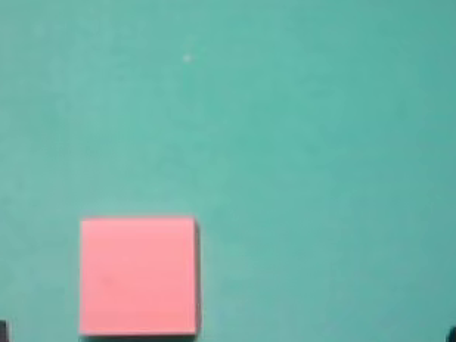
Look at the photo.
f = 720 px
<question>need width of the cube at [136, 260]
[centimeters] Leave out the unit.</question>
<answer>3.1</answer>
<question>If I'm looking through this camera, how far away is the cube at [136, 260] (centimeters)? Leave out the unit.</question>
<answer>19.3</answer>
